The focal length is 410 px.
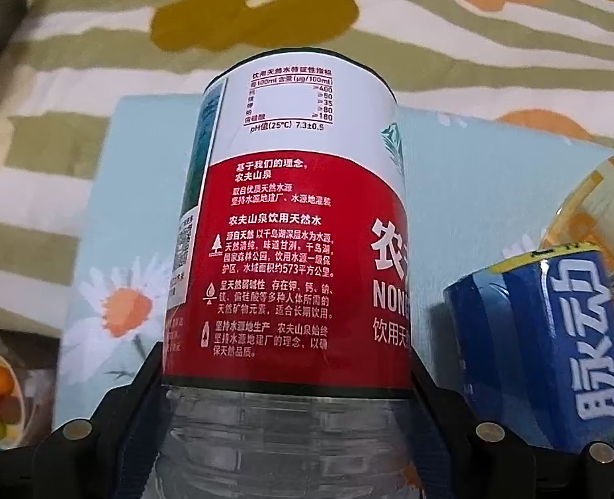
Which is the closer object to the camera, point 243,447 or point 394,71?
point 243,447

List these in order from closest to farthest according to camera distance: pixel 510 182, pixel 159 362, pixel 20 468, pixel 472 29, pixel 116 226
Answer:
1. pixel 20 468
2. pixel 159 362
3. pixel 116 226
4. pixel 510 182
5. pixel 472 29

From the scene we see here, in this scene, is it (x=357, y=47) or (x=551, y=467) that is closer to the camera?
(x=551, y=467)

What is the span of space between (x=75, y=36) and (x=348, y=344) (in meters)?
0.570

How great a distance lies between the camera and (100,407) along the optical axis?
79 millimetres

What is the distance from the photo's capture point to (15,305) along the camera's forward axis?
445mm

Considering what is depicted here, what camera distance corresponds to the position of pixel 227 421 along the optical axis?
0.078 metres

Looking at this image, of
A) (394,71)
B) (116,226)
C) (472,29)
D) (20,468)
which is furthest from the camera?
(472,29)

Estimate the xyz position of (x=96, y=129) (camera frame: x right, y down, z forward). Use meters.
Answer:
(-0.229, -0.132, 0.391)

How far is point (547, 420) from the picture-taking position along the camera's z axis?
0.097 meters

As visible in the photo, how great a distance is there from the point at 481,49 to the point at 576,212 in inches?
15.01

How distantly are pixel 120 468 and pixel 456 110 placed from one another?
1.376 feet

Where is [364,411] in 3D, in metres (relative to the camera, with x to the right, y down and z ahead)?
(0.012, 0.034, 0.080)

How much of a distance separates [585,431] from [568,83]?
46.3 centimetres

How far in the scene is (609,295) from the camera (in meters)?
0.106

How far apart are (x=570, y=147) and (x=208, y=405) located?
0.774 feet

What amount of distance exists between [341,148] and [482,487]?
8.0 centimetres

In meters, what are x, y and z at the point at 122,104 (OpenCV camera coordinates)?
(-0.092, -0.073, 0.181)

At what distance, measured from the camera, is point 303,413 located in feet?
0.250

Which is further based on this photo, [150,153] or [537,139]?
[537,139]

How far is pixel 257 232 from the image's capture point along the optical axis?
84 mm

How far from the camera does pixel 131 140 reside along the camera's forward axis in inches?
6.92

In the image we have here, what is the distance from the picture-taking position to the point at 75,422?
0.236 ft
